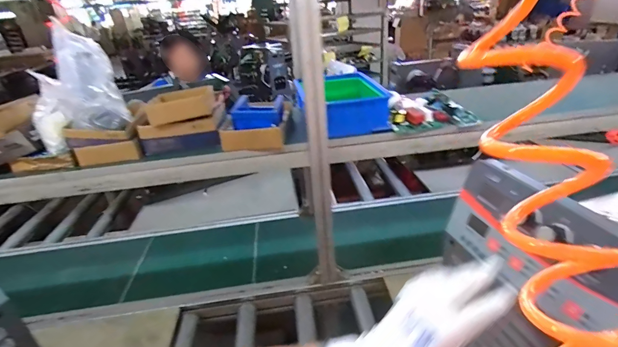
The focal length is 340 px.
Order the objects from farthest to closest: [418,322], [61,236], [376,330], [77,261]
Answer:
[61,236], [77,261], [376,330], [418,322]

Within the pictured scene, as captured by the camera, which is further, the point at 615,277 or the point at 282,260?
the point at 282,260

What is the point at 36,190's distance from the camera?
795 millimetres

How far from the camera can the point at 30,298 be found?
105.9cm

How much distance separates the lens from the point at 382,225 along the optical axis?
1.221 metres

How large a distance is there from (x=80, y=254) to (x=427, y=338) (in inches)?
49.36

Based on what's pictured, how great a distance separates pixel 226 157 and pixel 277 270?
406 mm

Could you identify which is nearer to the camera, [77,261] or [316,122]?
[316,122]

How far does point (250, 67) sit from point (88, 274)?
1.936 metres

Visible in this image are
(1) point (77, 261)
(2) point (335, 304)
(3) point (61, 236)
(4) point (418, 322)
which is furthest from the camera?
(3) point (61, 236)

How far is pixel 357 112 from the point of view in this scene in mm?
757

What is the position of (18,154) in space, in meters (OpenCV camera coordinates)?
(-0.651, -0.044, 0.782)

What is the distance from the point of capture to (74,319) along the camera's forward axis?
92.8 cm

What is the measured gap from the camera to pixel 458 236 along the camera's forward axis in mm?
526

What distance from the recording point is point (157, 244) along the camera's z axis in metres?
1.178

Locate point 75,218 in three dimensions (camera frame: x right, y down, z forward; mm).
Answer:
(-1050, 205, 1563)

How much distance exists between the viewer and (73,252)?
3.931 feet

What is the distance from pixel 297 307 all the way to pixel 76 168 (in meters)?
0.645

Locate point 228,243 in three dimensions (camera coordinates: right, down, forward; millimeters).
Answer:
(-268, 234, 1151)

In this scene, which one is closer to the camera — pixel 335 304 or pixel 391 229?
pixel 335 304

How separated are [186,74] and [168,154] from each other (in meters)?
1.353

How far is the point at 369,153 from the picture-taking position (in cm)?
81.0

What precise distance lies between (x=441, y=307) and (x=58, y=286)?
4.023 ft
